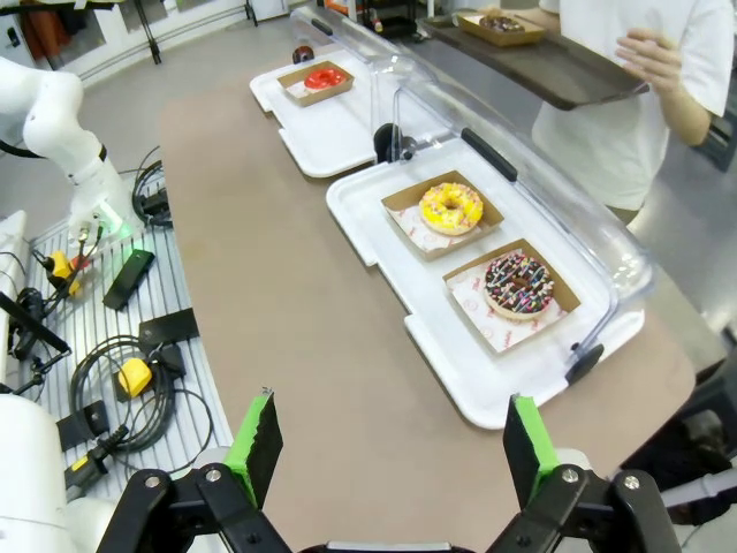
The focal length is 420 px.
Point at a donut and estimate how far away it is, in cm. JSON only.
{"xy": [451, 207], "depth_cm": 62.1}
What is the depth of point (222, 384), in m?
0.517
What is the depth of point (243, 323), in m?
0.567
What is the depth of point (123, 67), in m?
3.269
